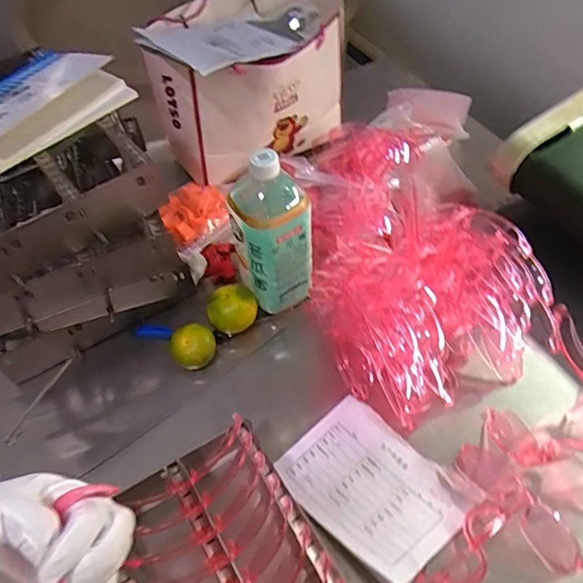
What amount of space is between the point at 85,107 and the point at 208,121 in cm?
20.2

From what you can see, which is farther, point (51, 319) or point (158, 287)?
point (158, 287)

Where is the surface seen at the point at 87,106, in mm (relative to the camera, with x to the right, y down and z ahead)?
(-218, -197, 545)

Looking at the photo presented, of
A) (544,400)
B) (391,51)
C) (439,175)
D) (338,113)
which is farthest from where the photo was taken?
(391,51)

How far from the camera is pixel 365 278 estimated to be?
0.479 metres

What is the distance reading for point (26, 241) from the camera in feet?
1.512

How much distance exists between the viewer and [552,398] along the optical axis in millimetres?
589

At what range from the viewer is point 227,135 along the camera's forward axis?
29.00 inches

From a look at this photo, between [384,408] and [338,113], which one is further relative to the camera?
[338,113]

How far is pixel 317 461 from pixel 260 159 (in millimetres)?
322

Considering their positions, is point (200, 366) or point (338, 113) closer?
point (200, 366)

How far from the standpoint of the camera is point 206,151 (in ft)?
2.450

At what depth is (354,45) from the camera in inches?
53.71

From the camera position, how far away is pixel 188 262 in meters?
0.687

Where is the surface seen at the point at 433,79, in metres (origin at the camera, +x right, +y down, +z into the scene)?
(0.423, -0.632, 1.524)

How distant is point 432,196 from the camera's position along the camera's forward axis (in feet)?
2.475

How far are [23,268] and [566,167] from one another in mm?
639

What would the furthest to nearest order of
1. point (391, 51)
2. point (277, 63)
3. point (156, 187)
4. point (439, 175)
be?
point (391, 51)
point (439, 175)
point (277, 63)
point (156, 187)

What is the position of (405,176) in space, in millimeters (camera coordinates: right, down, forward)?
(168, -169, 751)

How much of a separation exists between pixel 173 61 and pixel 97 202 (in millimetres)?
249

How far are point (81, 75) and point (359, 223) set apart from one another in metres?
0.385

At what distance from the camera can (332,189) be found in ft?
2.417

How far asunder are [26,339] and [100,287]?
124mm
